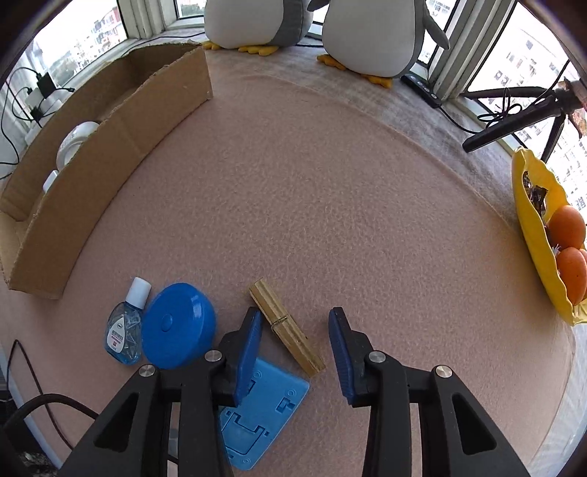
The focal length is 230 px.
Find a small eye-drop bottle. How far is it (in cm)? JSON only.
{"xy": [123, 328], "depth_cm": 10.1}
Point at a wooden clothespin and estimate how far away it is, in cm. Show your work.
Position in the image: (284, 325)
Edge pixels: (276, 334), (295, 321)
Size in pixels = √((295 − 276)² + (334 − 321)²) = 23 px
Real size ≈ 1.2 cm
Distance from the camera = focal length × real size / size in pixels = 230 × 1.2 / 23 = 12.0 cm
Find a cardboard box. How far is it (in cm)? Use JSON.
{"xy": [145, 91], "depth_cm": 10.6}
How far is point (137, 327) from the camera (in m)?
0.106
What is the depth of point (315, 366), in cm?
11.3
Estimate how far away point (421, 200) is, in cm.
15.8
